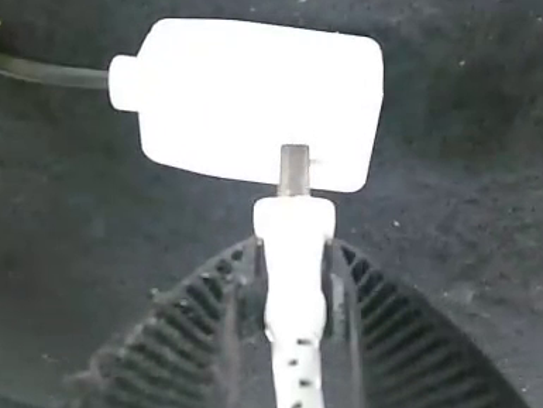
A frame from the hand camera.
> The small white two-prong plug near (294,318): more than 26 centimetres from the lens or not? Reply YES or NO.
NO
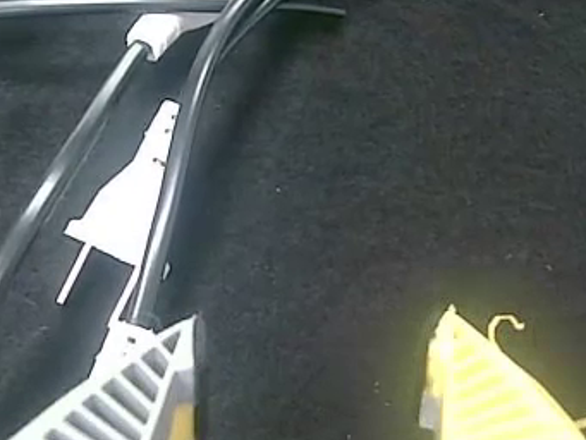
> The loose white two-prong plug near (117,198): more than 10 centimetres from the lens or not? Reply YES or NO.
YES
